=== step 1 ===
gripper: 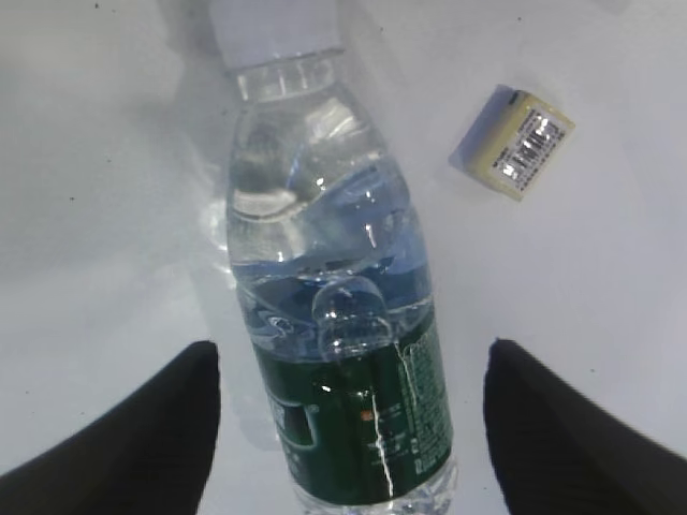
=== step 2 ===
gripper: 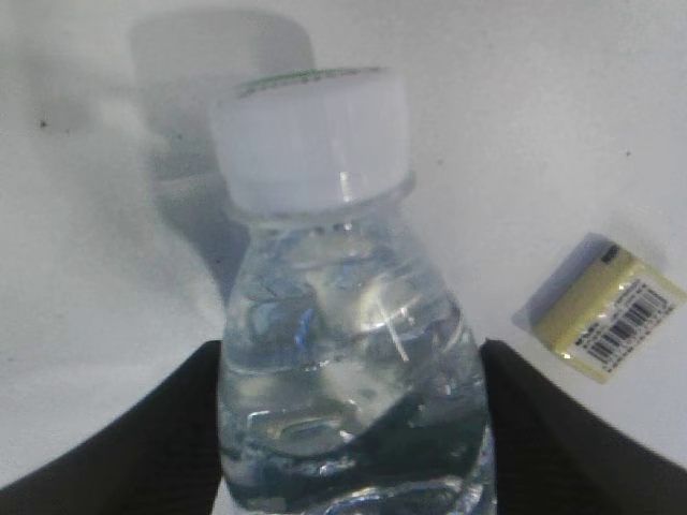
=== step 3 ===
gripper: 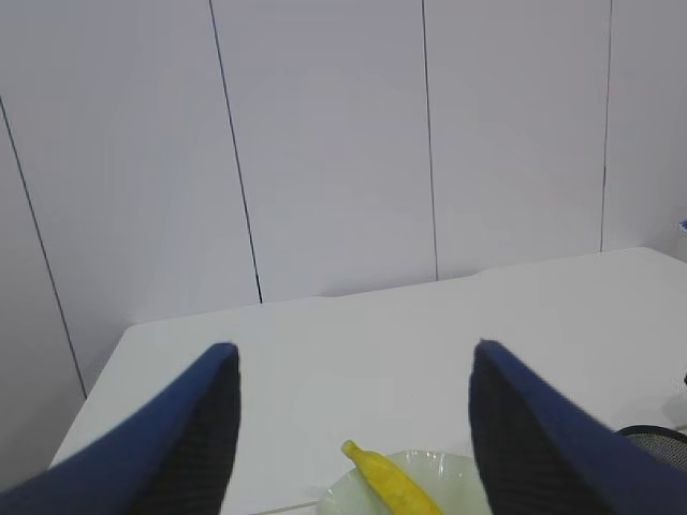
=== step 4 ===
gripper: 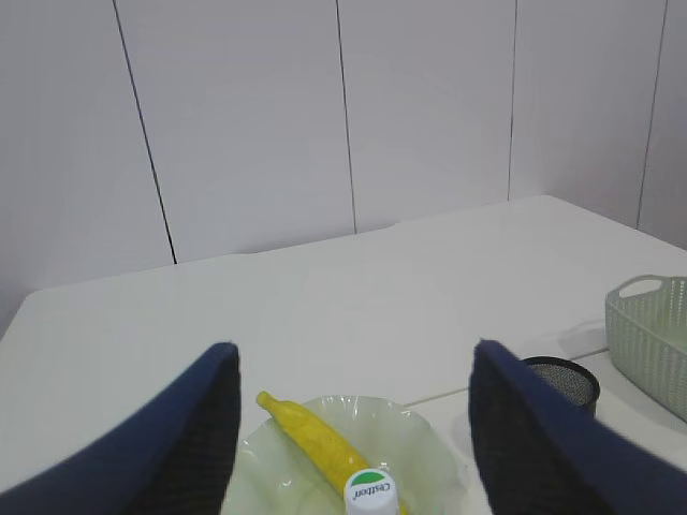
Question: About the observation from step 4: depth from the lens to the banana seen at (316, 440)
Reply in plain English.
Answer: Measured from the camera, the banana seen at (316, 440) is 540 millimeters away.

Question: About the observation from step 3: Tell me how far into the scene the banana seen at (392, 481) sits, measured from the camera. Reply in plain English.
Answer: The depth at the banana seen at (392, 481) is 536 millimeters.

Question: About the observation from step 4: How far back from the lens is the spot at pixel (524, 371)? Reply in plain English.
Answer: Relative to the camera, the spot at pixel (524, 371) sits at a depth of 102 millimeters.

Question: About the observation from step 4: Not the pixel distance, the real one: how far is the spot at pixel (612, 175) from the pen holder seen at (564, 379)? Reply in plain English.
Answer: Going straight from the spot at pixel (612, 175) to the pen holder seen at (564, 379) covers 976 millimeters.

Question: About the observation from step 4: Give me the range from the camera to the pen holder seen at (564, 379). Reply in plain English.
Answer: The distance between the camera and the pen holder seen at (564, 379) comes out to 527 millimeters.

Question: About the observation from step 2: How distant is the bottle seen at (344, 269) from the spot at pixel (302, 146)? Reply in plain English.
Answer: The 3D distance between the spot at pixel (302, 146) and the bottle seen at (344, 269) comes to 29 millimeters.

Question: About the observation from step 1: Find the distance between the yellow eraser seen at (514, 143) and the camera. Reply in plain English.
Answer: The yellow eraser seen at (514, 143) appears at a camera distance of 177 millimeters.

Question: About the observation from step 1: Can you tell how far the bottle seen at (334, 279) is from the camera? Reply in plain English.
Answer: The depth of the bottle seen at (334, 279) is 140 millimeters.

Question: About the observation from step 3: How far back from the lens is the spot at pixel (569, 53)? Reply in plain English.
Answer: The spot at pixel (569, 53) has a depth from the camera of 1065 millimeters.

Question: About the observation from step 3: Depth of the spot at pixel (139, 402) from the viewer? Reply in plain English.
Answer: The camera sees the spot at pixel (139, 402) at a depth of 823 millimeters.

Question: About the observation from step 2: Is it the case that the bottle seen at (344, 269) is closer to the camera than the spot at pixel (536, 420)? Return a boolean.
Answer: False

